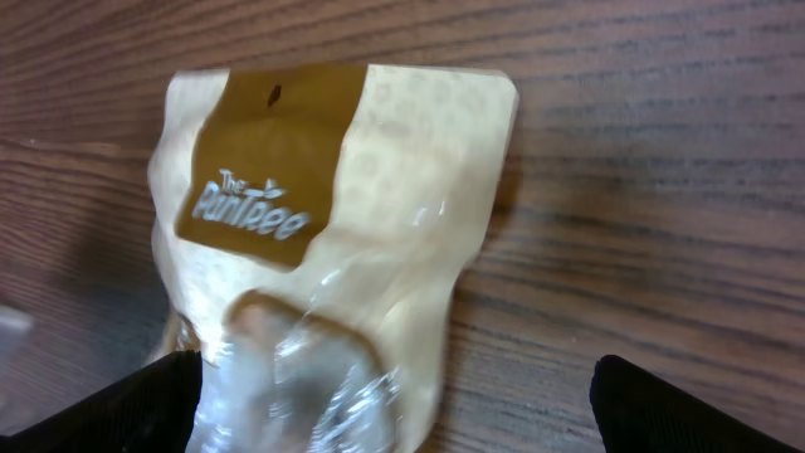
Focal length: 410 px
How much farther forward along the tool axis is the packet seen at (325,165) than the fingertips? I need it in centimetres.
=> 4.9
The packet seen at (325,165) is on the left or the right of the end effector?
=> left
